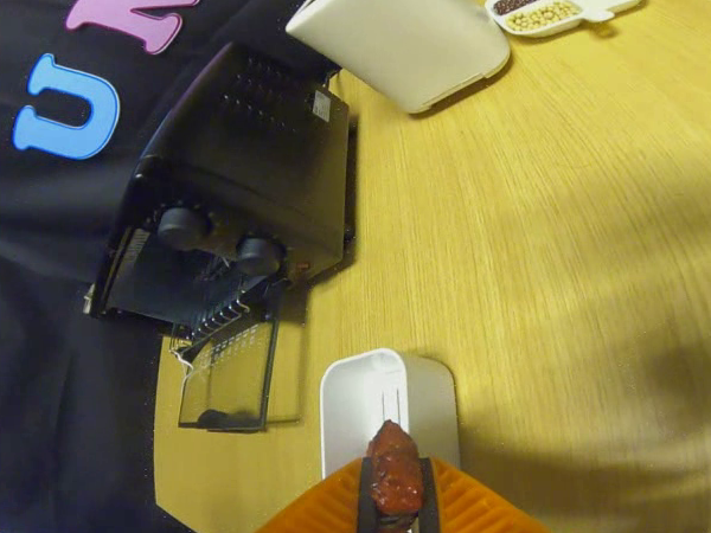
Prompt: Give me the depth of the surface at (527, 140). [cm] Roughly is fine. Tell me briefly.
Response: The surface at (527, 140) sits 24 centimeters from the camera.

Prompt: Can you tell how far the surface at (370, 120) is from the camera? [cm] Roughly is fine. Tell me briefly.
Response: Along the camera's viewing axis, the surface at (370, 120) is 41 centimeters out.

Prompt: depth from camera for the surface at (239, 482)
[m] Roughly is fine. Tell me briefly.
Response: From the viewpoint of this photo, the surface at (239, 482) is 0.37 meters away.

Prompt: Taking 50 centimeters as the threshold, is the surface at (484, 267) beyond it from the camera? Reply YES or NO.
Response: NO.

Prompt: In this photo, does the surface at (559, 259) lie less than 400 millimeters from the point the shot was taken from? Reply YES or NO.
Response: YES.

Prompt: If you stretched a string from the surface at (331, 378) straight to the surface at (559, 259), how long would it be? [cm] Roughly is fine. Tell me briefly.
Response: The 3D distance between the surface at (331, 378) and the surface at (559, 259) comes to 16 centimeters.

